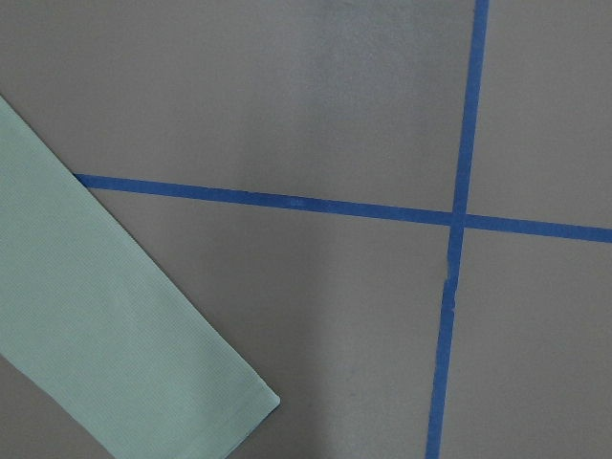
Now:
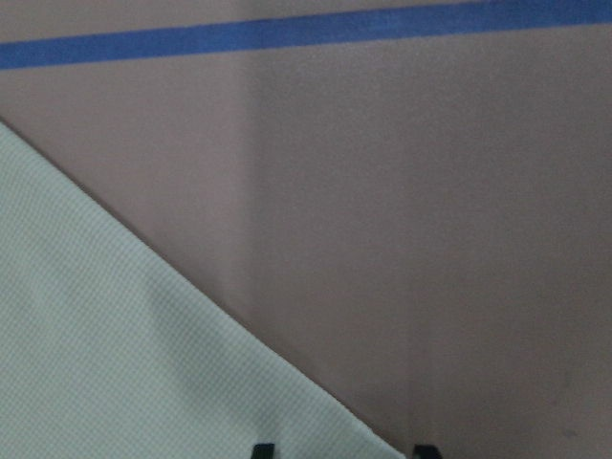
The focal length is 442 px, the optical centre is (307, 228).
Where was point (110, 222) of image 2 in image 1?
[159, 271]
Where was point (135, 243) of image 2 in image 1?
[170, 283]
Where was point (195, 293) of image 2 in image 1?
[195, 310]
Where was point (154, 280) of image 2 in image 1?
[176, 301]
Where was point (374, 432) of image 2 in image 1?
[269, 385]
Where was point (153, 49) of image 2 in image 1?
[192, 195]
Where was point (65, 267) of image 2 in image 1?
[133, 289]
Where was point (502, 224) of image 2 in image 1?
[336, 297]
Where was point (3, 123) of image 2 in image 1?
[112, 216]
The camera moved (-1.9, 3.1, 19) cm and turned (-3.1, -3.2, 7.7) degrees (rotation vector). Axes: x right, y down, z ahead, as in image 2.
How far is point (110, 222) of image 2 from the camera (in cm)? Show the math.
Match in image 1: (159, 271)
Lens distortion: small
With the camera's turn undone = (159, 271) rotated by (3.1, 3.2, -7.7) degrees = (192, 264)
Parallax in x = 192 - 110 = 82 px
Pixels from centre = 192 - 307 = -115 px
Depth = (focal length * move right - pixels from centre * move ahead) / parallax = (442 * (-1.9) - (-115) * 19) / 82 = (-839.8 - (-2185)) / 82 = 1345.2 / 82 = 16.4 cm
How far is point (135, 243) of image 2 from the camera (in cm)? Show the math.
Match in image 1: (170, 283)
Lens distortion: small
With the camera's turn undone = (170, 283) rotated by (3.1, 3.2, -7.7) degrees = (204, 274)
Parallax in x = 204 - 135 = 69 px
Pixels from centre = 204 - 307 = -103 px
Depth = (focal length * move right - pixels from centre * move ahead) / parallax = (442 * (-1.9) - (-103) * 19) / 69 = (-839.8 - (-1957)) / 69 = 1117.2 / 69 = 16.2 cm
